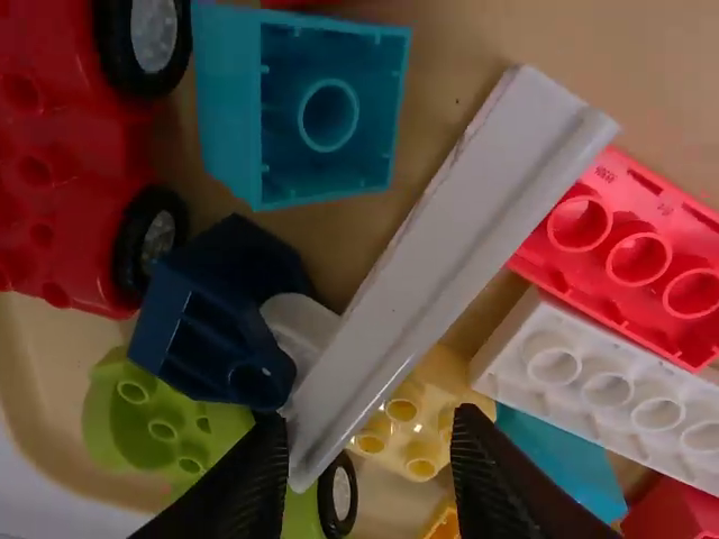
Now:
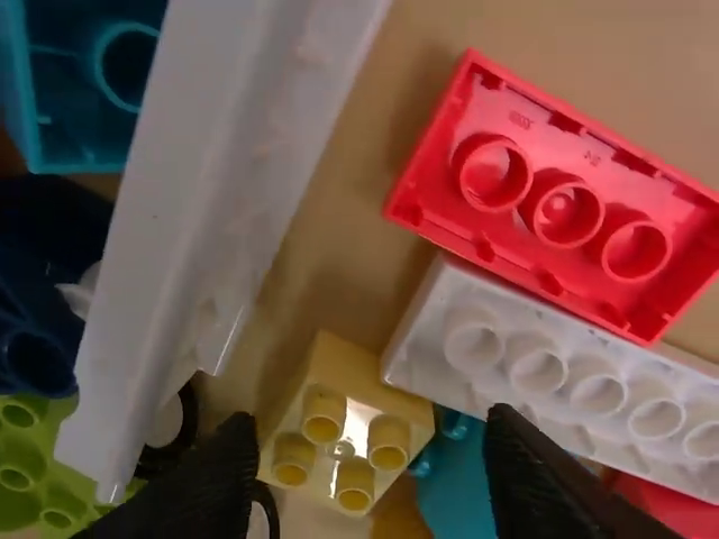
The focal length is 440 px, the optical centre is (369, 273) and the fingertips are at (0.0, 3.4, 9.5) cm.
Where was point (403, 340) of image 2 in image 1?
[495, 357]
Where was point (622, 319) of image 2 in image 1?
[675, 347]
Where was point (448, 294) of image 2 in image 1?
[539, 324]
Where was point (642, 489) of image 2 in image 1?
[685, 493]
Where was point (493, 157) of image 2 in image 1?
[576, 204]
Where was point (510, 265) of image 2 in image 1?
[582, 296]
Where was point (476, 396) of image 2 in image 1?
[549, 404]
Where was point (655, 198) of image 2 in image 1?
[717, 248]
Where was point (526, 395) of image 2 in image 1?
[591, 407]
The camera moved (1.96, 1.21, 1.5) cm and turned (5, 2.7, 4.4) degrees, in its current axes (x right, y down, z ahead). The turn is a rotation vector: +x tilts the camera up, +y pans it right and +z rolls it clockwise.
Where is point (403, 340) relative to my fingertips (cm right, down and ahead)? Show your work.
In image 1: (495, 357)
Lens distortion: small
Without the rotation = (495, 357) rotated by (-5, -2.7, -4.4) degrees = (483, 387)
Disparity in x = 483 - 403 = 80 px
Pixels from centre = 483 - 369 = 114 px
Depth = (focal length · move right - pixels from centre · move ahead) / disparity = (440 · 1.96 - 114 · 1.5) / 80 = (862.4 - 171) / 80 = 691.4 / 80 = 8.6 cm
Right of the camera = (x - centre x) · depth / focal length = (403 - 369) · 8.6 / 440 = 0.7 cm
Down from the camera = (y - centre y) · depth / focal length = (340 - 273) · 8.6 / 440 = 1.3 cm
From the fingertips = (right, down, depth) - fingertips = (0.7, 1.3, 8.6) - (0.0, 3.4, 9.5) = (0.7, -2.1, -0.9) cm
Between the fingers? no
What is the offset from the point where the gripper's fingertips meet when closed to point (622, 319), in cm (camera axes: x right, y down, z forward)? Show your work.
In image 1: (675, 347)
Lens distortion: small
Without the rotation = (675, 347) rotated by (-5, -2.7, -4.4) degrees = (656, 361)
Disparity in y = 361 - 319 = 42 px
Pixels from centre = 361 - 273 = 88 px
Depth = (focal length · move down - pixels from centre · move ahead) / disparity = (440 · 1.21 - 88 · 1.5) / 42 = (532.4 - 132) / 42 = 400.4 / 42 = 9.5 cm
Right of the camera = (x - centre x) · depth / focal length = (622 - 369) · 9.5 / 440 = 5.5 cm
Down from the camera = (y - centre y) · depth / focal length = (319 - 273) · 9.5 / 440 = 1.0 cm
From the fingertips = (right, down, depth) - fingertips = (5.5, 1.0, 9.5) - (0.0, 3.4, 9.5) = (5.5, -2.4, 0.0) cm
Between the fingers? no
